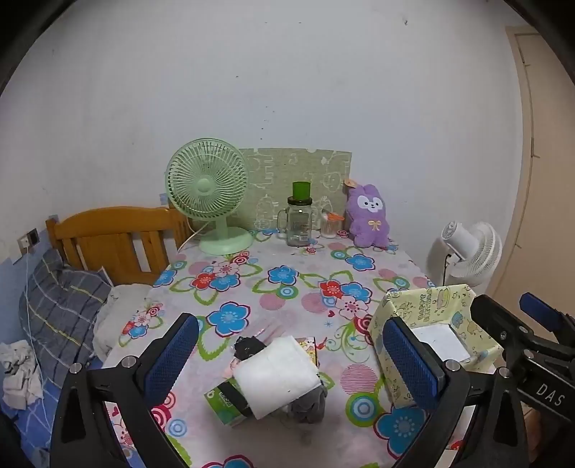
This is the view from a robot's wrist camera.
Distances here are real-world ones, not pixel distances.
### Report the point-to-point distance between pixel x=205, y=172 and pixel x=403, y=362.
51.1cm

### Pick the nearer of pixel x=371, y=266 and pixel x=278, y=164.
Pixel x=371, y=266

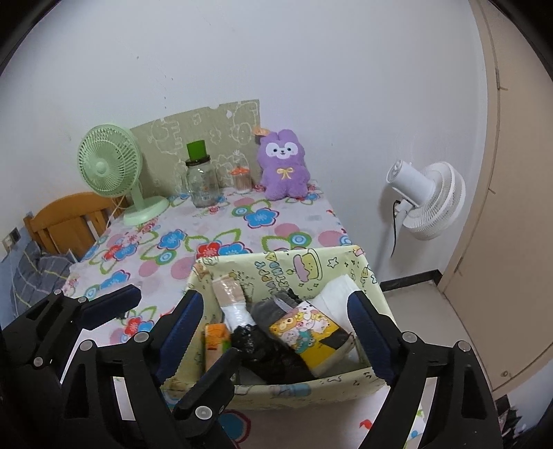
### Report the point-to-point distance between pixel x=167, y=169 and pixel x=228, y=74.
37.6cm

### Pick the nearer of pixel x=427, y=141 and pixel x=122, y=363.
Pixel x=122, y=363

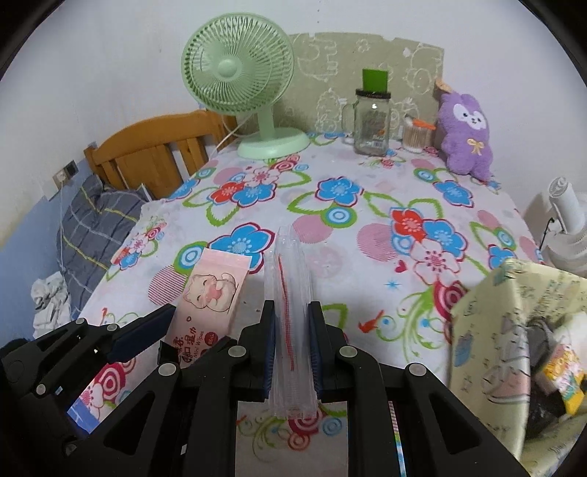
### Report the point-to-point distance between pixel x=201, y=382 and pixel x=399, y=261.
23.6cm

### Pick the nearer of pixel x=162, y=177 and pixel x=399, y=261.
Pixel x=399, y=261

